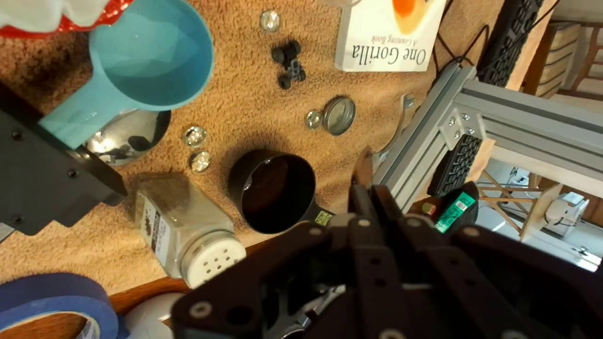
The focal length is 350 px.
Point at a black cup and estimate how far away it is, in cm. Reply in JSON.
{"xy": [278, 193], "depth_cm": 37.3}
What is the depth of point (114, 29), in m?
0.209
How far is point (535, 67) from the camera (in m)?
1.871
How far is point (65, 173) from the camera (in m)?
0.185
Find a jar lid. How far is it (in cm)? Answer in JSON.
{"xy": [339, 116], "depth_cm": 38.3}
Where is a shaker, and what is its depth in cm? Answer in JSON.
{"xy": [188, 230], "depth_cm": 21.6}
